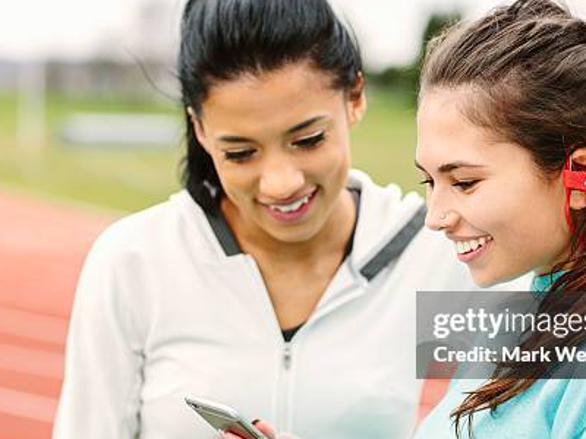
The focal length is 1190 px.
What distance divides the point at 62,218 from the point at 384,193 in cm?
1321

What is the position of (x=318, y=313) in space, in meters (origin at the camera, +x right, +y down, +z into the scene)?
(0.05, 0.18, 2.28)

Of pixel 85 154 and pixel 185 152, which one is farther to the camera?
pixel 85 154

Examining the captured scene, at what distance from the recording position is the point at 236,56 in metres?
2.21

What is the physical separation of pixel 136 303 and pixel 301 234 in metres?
0.34

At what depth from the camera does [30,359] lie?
793 centimetres

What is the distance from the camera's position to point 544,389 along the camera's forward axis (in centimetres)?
155

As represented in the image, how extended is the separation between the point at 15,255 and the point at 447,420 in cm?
1120

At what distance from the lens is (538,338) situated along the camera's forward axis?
5.35 feet

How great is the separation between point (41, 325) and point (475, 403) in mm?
7791

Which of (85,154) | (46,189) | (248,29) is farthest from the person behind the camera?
(85,154)

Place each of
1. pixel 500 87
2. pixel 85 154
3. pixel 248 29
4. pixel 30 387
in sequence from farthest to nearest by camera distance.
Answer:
pixel 85 154 → pixel 30 387 → pixel 248 29 → pixel 500 87

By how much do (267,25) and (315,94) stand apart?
0.16 meters

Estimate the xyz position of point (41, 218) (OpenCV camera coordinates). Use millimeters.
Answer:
(-3208, -8, 15360)

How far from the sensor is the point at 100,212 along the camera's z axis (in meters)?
16.1

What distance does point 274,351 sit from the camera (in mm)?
2257

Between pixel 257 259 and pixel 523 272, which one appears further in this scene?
pixel 257 259

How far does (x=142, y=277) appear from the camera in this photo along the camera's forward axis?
227cm

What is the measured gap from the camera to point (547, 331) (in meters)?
1.62

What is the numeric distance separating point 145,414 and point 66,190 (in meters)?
16.3

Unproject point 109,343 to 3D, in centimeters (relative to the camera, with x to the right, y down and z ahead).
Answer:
(-35, 23, 225)

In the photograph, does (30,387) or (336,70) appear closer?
(336,70)

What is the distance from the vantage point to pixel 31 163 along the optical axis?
22360 mm
